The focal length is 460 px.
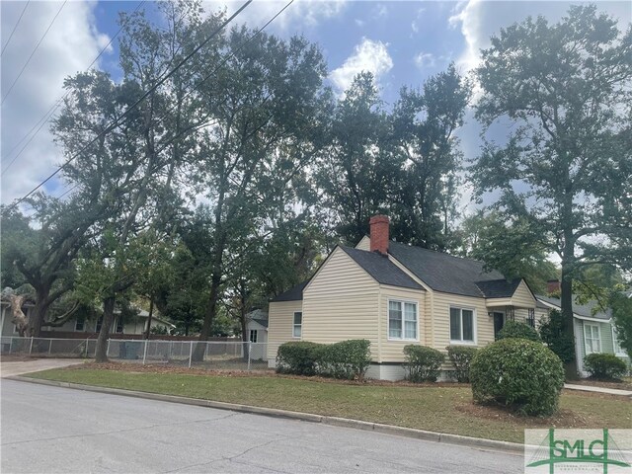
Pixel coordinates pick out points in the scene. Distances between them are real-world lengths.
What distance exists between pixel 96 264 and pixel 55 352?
11899 millimetres

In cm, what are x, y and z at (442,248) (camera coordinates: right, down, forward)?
(985, 88, 3556)

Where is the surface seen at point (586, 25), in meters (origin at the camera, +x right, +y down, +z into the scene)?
(12.16, -9.54, 20.62)

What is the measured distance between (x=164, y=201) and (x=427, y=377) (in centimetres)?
1909

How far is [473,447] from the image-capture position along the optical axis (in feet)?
25.3

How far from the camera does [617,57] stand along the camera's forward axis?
2020 centimetres

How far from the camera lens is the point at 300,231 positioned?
3212 centimetres

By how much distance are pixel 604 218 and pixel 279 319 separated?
52.6 ft

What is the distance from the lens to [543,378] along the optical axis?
969 cm

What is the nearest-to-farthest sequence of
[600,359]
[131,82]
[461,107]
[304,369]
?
[304,369]
[600,359]
[131,82]
[461,107]

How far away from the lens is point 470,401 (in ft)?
37.0

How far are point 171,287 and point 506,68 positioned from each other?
22393 mm

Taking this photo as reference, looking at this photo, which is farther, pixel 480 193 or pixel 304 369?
pixel 480 193

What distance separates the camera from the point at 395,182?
35.8 m

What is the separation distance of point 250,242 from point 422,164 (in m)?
16.4

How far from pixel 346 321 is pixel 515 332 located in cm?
670

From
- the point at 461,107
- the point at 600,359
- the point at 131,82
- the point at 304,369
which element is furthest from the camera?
the point at 461,107

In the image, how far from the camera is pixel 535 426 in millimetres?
9008

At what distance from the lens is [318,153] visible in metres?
34.9

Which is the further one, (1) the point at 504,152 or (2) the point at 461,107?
(2) the point at 461,107

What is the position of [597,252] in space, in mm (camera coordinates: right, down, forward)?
(12177, 661, 19781)

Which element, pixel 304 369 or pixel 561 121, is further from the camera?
pixel 561 121

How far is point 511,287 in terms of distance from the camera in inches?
819
